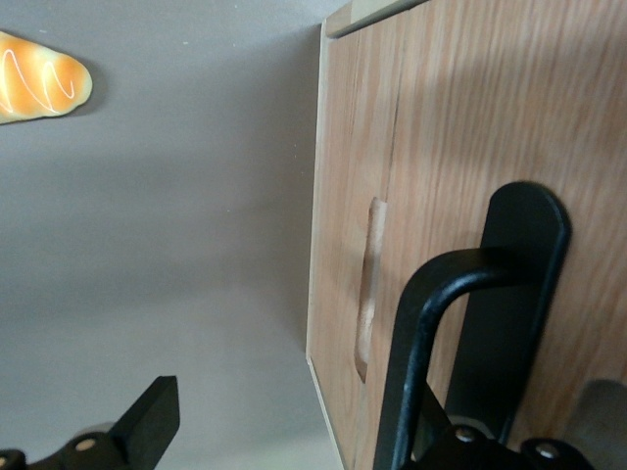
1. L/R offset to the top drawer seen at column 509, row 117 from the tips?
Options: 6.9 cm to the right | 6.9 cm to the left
6.9 cm to the right
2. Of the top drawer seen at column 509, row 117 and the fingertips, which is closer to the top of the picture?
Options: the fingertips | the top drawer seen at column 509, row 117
the top drawer seen at column 509, row 117
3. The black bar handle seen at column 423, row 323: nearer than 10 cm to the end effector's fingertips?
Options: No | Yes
Yes
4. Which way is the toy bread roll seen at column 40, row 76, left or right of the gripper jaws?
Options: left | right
left
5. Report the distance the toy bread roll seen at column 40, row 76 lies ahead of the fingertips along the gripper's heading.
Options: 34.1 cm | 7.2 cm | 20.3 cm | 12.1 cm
12.1 cm
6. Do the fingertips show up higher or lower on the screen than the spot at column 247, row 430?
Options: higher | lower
higher
